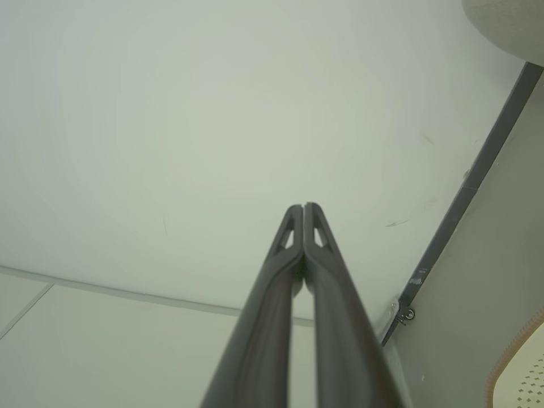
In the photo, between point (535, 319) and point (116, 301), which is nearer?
point (535, 319)

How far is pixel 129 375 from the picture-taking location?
0.782 metres

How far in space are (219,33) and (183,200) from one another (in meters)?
0.436

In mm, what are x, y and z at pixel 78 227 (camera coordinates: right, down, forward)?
(-615, 76, 922)

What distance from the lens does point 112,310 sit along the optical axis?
94.6cm

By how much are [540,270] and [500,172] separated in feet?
0.880

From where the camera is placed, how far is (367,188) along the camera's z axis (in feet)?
2.559

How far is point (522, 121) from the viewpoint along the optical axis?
0.629m

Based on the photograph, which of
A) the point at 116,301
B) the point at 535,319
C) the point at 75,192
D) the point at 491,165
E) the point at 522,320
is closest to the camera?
the point at 535,319

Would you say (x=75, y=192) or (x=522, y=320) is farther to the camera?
(x=75, y=192)

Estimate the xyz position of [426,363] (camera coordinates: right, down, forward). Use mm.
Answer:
(492, 507, 820)

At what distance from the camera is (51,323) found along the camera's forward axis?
0.863 meters

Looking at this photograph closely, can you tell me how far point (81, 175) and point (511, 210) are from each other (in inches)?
44.05

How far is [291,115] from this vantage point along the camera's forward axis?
69.9 cm

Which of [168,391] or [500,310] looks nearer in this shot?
[500,310]

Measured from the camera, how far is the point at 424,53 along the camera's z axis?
605 mm

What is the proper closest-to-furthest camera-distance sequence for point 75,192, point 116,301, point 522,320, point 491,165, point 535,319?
point 535,319 → point 522,320 → point 491,165 → point 75,192 → point 116,301

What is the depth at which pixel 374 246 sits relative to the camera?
880 mm

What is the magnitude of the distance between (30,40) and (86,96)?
0.484 ft

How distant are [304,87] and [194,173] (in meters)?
0.364

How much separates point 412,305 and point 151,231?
0.933m

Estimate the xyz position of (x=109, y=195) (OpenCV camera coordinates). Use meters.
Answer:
(-0.473, -0.024, 0.850)

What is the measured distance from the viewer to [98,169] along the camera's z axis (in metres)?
0.810
